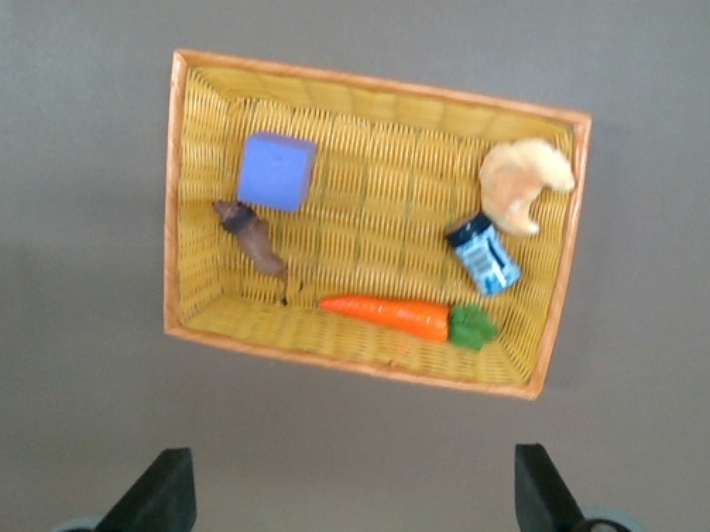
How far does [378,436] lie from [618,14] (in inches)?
20.15

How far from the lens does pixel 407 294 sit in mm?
589

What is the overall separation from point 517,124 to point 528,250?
0.13m

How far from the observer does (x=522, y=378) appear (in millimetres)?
549

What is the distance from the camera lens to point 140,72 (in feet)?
1.89

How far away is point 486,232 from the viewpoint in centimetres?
52.9

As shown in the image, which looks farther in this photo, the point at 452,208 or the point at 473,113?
the point at 452,208

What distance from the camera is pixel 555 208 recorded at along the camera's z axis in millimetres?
511

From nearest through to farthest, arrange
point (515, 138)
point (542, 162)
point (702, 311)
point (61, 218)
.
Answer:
1. point (542, 162)
2. point (515, 138)
3. point (702, 311)
4. point (61, 218)

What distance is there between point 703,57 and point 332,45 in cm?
36.7

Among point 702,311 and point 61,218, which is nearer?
point 702,311

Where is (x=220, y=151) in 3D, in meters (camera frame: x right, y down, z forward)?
(-0.137, -0.117, 0.567)

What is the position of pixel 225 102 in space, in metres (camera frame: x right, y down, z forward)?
(-0.129, -0.164, 0.552)

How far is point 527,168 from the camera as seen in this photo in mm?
492

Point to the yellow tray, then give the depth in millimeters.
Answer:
[192,210], 556 millimeters

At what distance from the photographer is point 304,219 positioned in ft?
1.92

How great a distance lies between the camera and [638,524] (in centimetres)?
61.4

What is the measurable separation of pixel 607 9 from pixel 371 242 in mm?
328
